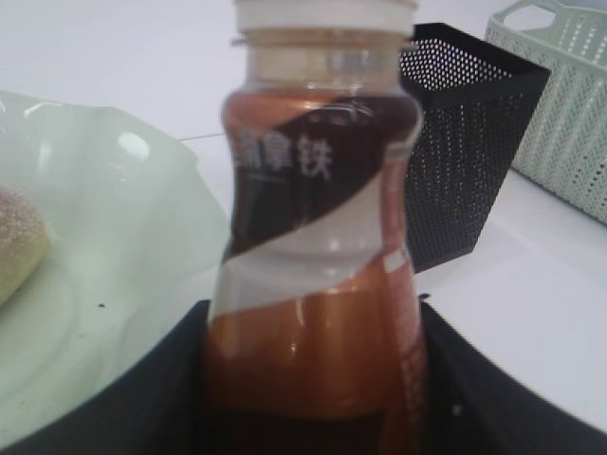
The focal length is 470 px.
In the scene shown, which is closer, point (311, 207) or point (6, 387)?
point (311, 207)

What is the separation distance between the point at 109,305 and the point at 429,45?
0.207m

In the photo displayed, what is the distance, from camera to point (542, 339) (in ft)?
0.732

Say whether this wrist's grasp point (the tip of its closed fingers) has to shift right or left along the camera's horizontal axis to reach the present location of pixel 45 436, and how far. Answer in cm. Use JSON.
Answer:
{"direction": "left", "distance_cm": 3.8}

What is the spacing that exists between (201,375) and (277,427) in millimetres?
21

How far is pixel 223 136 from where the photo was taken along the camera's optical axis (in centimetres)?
34.5

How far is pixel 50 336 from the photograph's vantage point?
0.645 feet

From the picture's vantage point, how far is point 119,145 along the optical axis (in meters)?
0.239

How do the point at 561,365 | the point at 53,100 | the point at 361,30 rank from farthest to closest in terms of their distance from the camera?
the point at 53,100 > the point at 561,365 > the point at 361,30

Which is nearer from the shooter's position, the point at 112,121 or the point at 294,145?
the point at 294,145

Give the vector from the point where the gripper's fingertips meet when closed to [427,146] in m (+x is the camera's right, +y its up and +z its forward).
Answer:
(0.048, 0.059, 0.071)

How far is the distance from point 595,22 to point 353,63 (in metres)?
0.418

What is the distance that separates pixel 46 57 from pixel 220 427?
432 mm

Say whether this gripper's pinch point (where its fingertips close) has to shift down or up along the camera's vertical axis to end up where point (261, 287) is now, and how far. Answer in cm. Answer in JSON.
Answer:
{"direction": "up", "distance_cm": 1.8}

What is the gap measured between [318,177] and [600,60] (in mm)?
427

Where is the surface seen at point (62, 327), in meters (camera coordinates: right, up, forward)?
(-0.103, -0.049, 0.200)

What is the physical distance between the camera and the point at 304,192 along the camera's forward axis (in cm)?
7.9

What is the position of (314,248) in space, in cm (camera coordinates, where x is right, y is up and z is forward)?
(0.2, -0.6, 8.1)

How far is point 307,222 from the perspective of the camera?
0.080 m

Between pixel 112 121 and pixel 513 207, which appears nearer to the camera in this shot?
pixel 112 121

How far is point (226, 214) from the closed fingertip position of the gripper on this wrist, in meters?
0.163

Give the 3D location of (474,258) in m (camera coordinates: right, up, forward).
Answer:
(0.097, -0.026, 0.265)

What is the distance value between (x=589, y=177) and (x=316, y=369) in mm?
279

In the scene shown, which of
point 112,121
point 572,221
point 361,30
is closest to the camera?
point 361,30

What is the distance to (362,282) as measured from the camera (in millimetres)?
83

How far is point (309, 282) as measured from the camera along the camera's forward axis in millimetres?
81

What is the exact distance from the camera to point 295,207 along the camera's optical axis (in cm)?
8.0
